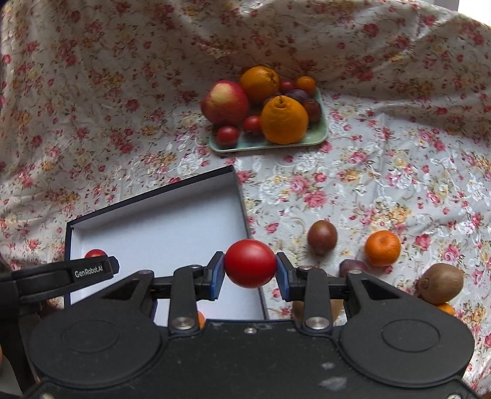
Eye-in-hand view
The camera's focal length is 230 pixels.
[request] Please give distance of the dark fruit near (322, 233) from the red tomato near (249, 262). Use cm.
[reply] 13.9 cm.
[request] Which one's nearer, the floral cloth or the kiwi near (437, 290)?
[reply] The kiwi.
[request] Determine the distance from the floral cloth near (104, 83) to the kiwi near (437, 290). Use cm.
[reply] 58.1 cm.
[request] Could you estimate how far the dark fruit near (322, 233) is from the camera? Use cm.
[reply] 23.7 cm.
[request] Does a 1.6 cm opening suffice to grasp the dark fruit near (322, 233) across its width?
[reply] No.
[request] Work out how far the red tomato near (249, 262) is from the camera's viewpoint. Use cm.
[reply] 12.1 cm.
